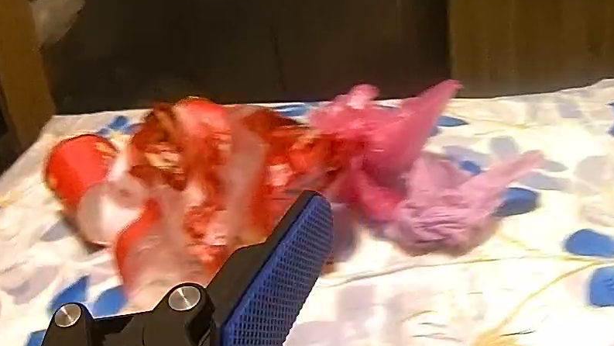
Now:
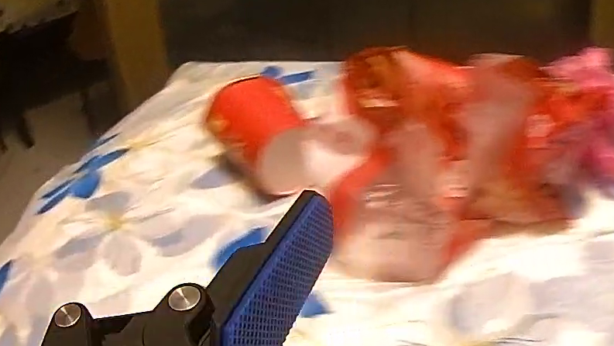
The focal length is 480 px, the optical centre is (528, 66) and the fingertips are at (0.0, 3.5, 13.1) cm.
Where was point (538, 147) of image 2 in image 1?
[277, 197]
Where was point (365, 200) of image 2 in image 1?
[139, 251]
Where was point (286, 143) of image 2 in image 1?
[91, 199]
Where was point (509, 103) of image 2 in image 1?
[252, 155]
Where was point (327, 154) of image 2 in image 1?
[116, 209]
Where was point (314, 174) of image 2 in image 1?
[107, 227]
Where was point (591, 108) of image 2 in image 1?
[325, 156]
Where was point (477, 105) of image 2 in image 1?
[231, 157]
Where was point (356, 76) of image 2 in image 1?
[147, 132]
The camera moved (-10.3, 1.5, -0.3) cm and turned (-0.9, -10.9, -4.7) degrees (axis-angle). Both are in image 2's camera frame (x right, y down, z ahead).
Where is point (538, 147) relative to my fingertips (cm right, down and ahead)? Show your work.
Match in image 1: (277, 197)
Lens distortion: too large to triangulate
Depth by eye ≈ 25.7 cm
Right of the camera = (x − centre x) × depth ÷ focal length = (538 − 528) × 25.7 ÷ 480 = 0.5 cm
Down from the camera = (y − centre y) × depth ÷ focal length = (147 − 66) × 25.7 ÷ 480 = 4.3 cm
From the fingertips = (right, down, depth) − fingertips = (0.5, 4.3, 25.7) − (0.0, 3.5, 13.1) = (0.5, 0.8, 12.6) cm
Is that point where the fingertips would close? no
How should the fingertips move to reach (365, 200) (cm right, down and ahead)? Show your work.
Match in image 1: (139, 251)
Lens distortion: too large to triangulate
Depth by eye ≈ 23.1 cm
Right of the camera ≈ -8.4 cm
Down from the camera ≈ 6.9 cm
From the fingertips = (right, down, depth) − fingertips = (-8.4, 6.9, 23.1) − (0.0, 3.5, 13.1) = (-8.4, 3.4, 10.0) cm
Is that point where the fingertips would close? no
